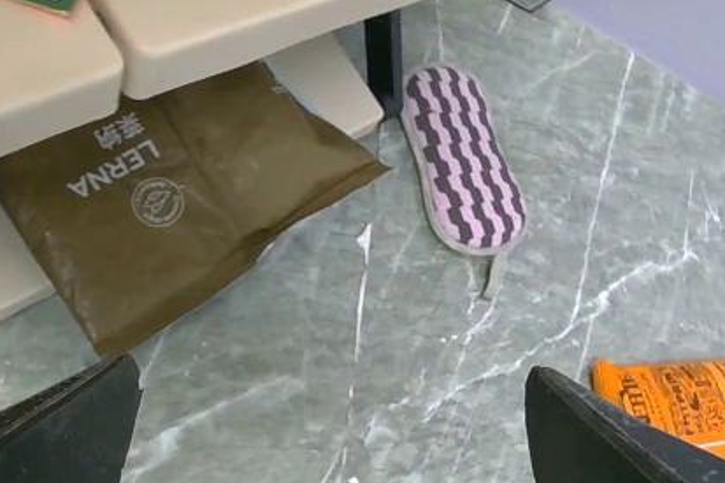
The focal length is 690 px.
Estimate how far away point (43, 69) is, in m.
0.16
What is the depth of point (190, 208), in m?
0.36
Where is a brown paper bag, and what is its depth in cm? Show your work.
Pixel: (143, 208)
Endpoints: (42, 268), (295, 104)
Apparent size = sqrt((295 - 42)^2 + (268 - 104)^2) = 302 px
True size ≈ 15.9 cm
Distance = focal length * true size / apparent size = 690 * 15.9 / 302 = 36.3 cm
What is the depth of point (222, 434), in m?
0.40
